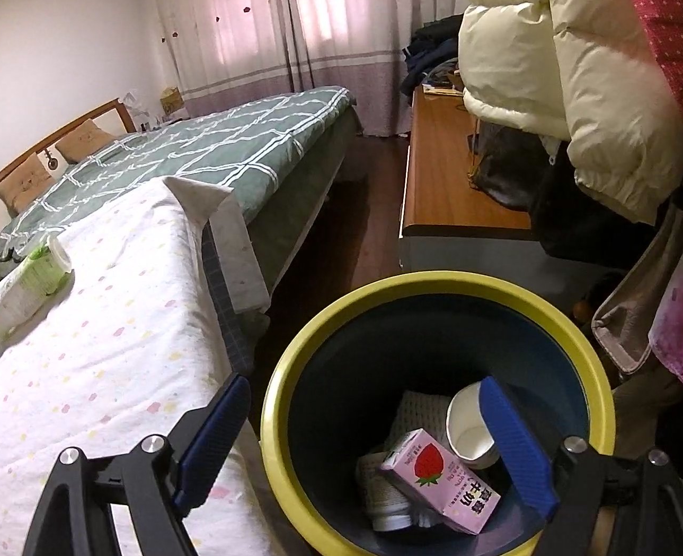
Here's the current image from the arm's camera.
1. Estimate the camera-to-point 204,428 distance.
~0.081 metres
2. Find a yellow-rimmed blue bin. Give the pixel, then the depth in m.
313,364, 0.237 metres
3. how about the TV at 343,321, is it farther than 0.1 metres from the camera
TV not visible
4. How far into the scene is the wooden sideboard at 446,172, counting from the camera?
~0.701 metres
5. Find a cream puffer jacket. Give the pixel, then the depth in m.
568,78, 0.154 metres
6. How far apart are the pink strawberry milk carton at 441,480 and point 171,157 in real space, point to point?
~1.568 metres
